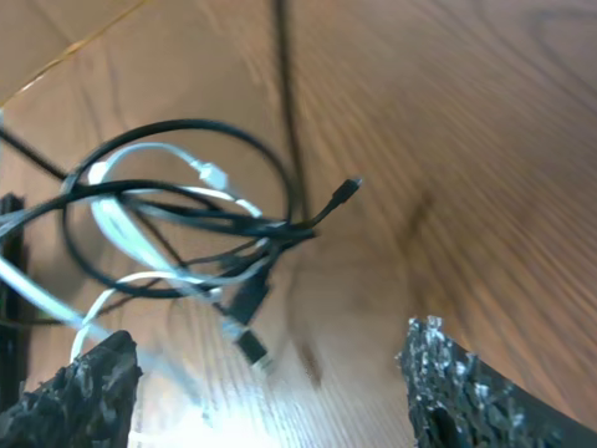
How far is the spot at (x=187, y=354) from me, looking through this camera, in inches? The camera is 13.6 in from the spot at (x=187, y=354).
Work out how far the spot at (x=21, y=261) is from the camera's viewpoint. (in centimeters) About 49.4 cm.
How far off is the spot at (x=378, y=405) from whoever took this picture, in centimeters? About 27.9 cm from the camera.
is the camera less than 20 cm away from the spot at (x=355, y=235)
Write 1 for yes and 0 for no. 0
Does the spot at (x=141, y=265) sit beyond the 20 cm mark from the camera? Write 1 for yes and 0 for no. 1
